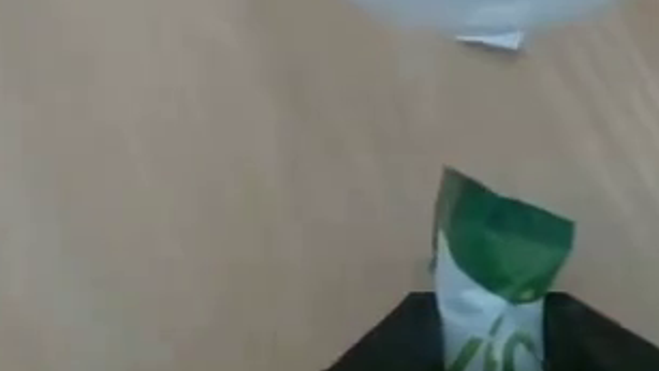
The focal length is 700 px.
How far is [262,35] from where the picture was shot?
145 millimetres

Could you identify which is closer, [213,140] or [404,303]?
[404,303]

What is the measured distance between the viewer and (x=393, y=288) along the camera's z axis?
129 mm

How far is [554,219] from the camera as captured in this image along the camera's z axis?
111 mm

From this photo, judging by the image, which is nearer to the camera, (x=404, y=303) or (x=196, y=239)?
(x=404, y=303)

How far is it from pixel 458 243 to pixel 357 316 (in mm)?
31

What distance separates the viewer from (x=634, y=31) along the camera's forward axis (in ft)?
0.416

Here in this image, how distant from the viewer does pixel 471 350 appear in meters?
0.097

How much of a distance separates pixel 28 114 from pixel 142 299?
47mm

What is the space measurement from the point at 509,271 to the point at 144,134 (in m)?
0.082

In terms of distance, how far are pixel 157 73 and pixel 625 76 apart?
0.094 metres

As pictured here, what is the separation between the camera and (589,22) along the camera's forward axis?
0.423 ft

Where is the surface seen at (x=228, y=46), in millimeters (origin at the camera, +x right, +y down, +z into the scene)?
(-20, -28, 146)

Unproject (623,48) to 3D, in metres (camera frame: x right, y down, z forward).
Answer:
(0.056, -0.026, 0.127)

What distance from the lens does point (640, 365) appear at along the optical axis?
0.073m

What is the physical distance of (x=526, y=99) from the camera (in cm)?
12.9

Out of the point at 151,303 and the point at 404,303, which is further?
the point at 151,303

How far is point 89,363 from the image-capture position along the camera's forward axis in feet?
0.463

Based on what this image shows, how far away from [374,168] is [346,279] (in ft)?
0.072

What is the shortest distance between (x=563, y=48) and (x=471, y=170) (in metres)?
0.030

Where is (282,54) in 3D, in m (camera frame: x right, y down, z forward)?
(-0.009, -0.026, 0.143)
